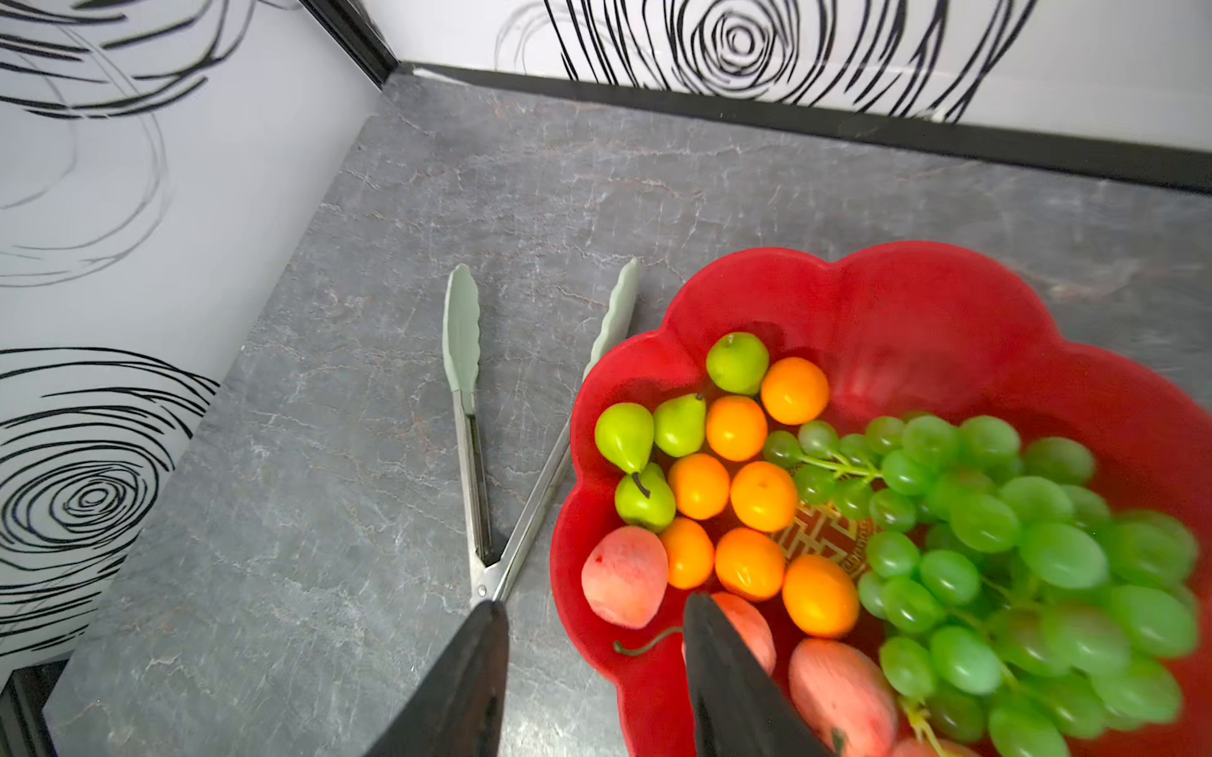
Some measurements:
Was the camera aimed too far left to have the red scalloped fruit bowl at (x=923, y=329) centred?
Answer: yes
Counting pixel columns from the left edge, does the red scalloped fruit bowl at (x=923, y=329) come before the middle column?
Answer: no
